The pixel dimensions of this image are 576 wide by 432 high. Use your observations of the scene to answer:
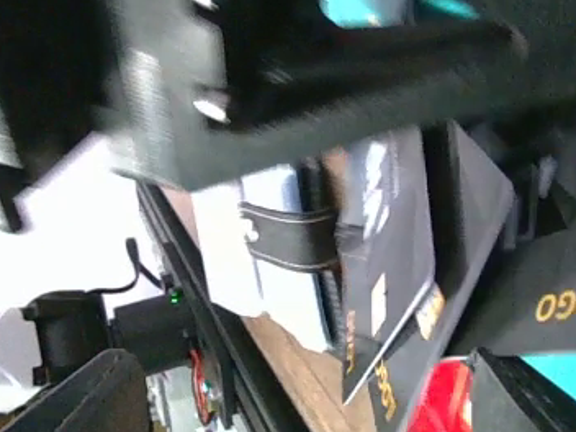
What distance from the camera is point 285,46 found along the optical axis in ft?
0.43

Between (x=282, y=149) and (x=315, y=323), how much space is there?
151 millimetres

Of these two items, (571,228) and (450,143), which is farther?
(450,143)

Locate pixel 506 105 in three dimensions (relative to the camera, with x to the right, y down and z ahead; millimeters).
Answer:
(35, -18, 101)

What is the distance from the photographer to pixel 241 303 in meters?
0.33

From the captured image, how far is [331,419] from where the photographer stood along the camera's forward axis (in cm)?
29.7

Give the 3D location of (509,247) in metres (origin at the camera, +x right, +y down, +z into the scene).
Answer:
(0.042, 0.006, 0.121)

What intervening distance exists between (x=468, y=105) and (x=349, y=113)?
0.02 m

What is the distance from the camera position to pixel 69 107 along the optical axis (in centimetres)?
11.0

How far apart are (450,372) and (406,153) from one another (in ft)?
0.23

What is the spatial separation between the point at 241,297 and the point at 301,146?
0.736ft

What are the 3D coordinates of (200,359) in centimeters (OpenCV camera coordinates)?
(-7.1, 11.5, 53.0)

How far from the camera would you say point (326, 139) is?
111mm

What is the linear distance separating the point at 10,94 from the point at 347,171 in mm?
138

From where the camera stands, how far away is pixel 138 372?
0.10m

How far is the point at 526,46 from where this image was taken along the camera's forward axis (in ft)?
0.31

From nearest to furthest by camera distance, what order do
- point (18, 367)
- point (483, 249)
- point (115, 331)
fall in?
1. point (483, 249)
2. point (18, 367)
3. point (115, 331)

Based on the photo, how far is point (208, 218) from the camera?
346 millimetres

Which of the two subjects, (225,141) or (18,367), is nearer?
(225,141)

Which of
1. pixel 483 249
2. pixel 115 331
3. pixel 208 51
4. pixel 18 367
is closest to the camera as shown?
pixel 208 51

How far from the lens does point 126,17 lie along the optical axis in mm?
99

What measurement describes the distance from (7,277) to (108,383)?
79.8 cm
